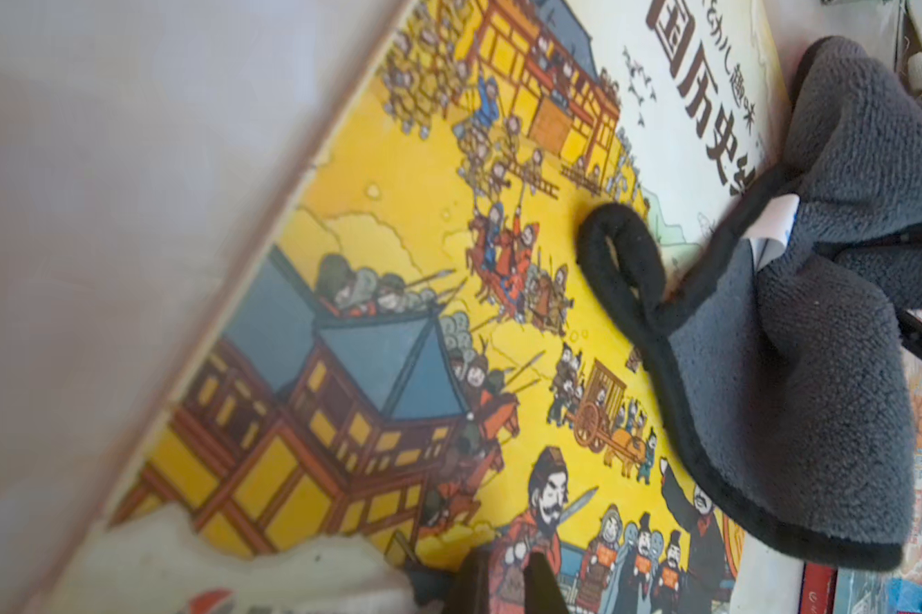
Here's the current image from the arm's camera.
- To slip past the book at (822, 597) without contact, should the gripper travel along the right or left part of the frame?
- left
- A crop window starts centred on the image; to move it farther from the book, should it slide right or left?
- left
